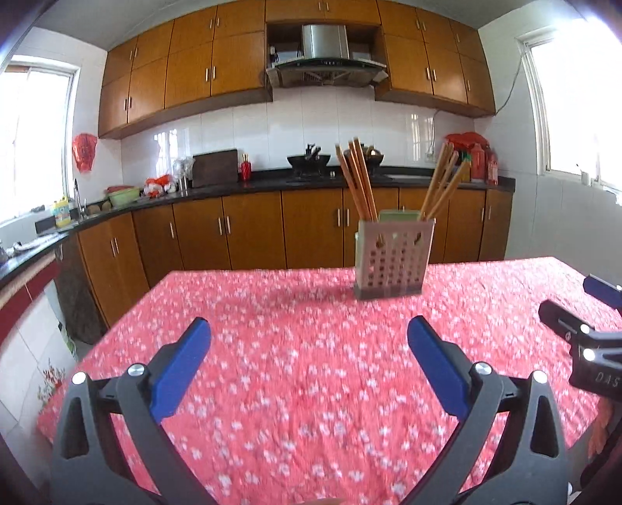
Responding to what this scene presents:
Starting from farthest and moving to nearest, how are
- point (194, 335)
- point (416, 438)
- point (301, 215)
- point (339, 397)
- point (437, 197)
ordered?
point (301, 215)
point (437, 197)
point (339, 397)
point (416, 438)
point (194, 335)

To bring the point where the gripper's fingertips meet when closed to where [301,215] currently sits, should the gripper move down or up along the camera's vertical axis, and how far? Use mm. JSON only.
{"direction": "up", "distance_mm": 270}

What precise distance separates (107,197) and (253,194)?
1.514 meters

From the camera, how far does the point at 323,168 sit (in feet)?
5.273

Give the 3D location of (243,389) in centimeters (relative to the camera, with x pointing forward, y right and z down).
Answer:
(23.2, -7.6, 15.3)

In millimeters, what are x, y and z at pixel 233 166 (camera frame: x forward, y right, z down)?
(1811, -637, -721)

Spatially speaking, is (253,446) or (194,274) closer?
(253,446)

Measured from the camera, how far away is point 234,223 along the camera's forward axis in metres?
1.464

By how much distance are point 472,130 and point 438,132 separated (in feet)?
1.546

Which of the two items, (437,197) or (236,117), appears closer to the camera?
(437,197)

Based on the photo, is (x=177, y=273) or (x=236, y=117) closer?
(x=177, y=273)

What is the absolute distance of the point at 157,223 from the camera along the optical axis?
143.6 cm

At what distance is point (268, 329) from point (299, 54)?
2.199 metres

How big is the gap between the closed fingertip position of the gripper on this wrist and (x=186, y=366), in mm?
72

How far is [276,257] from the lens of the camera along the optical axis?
61.48 inches

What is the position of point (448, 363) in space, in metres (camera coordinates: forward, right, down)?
(0.070, 0.051, 0.041)

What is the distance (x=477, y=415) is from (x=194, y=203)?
1.621 m

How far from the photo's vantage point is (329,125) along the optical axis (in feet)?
5.880

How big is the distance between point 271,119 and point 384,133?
97.5cm

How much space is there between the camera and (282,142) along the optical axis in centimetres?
182.7

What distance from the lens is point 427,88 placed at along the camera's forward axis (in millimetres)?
1360

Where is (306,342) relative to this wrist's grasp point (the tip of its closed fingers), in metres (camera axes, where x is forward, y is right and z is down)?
(0.181, -0.004, 0.086)

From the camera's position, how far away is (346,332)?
327 millimetres

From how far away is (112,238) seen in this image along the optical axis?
1.181 m

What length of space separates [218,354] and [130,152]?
250.4 cm

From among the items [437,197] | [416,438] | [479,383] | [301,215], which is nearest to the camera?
[479,383]

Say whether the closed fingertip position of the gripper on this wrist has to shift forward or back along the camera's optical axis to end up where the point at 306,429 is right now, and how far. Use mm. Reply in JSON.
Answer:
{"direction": "forward", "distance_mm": 53}
